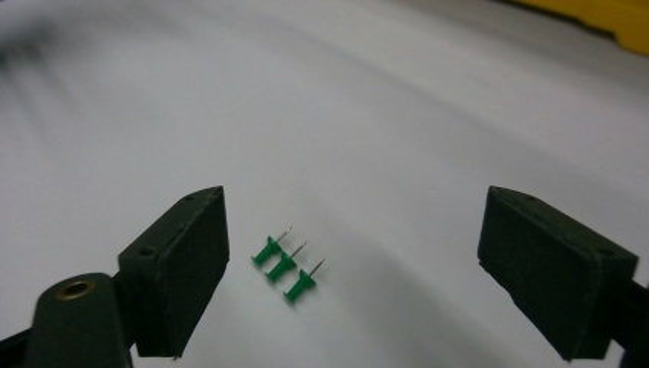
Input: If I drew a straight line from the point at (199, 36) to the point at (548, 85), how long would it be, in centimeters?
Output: 25.6 cm.
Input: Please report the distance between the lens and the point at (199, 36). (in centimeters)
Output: 27.3 cm.
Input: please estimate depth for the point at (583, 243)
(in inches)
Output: 2.6 in.
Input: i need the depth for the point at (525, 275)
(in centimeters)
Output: 7.9 cm.
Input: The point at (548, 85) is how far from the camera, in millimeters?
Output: 196 mm.
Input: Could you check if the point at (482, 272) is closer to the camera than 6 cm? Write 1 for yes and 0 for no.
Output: 0
